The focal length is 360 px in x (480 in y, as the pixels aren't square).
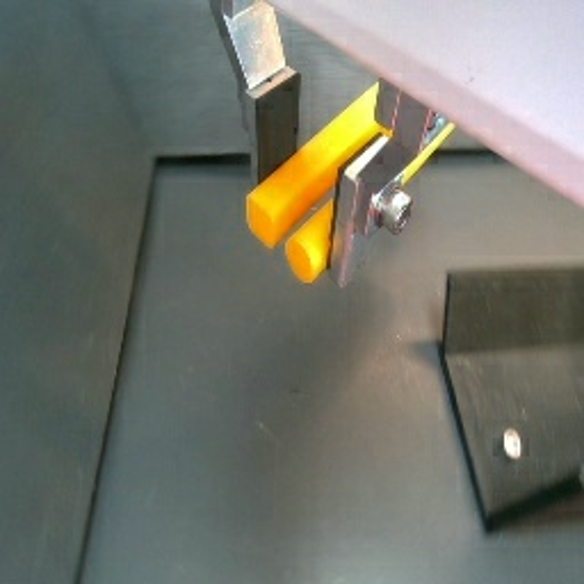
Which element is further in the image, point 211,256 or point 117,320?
point 211,256

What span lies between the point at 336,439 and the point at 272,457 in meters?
0.04

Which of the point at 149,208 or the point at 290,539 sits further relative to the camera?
the point at 149,208

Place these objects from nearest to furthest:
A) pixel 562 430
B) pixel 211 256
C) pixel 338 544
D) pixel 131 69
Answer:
1. pixel 338 544
2. pixel 562 430
3. pixel 211 256
4. pixel 131 69

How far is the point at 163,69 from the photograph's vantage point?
28.9cm

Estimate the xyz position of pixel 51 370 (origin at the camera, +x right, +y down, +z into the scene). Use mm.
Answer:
(-124, 30, 187)

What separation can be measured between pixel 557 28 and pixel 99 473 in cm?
22.9

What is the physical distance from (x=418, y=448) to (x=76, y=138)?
0.27 metres

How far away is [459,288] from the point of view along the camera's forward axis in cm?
21.7

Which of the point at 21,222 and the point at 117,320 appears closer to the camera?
the point at 21,222

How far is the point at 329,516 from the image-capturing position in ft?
0.62

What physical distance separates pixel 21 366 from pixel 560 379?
0.31m

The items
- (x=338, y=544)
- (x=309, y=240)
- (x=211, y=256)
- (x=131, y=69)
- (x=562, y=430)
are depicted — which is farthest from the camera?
(x=131, y=69)

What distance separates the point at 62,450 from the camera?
0.590ft

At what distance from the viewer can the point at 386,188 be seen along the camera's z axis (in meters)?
0.10

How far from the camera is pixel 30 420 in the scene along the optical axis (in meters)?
0.17

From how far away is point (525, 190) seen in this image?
0.998 ft

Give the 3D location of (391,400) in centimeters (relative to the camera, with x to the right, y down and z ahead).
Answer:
(6.5, 4.9, 21.9)

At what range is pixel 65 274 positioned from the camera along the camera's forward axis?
208 millimetres

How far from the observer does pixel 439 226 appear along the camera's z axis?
283 millimetres

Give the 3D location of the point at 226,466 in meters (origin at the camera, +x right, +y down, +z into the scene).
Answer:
(-0.033, 0.073, 0.201)

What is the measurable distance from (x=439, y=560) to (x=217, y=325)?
163 mm

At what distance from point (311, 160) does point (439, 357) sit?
5.67 inches
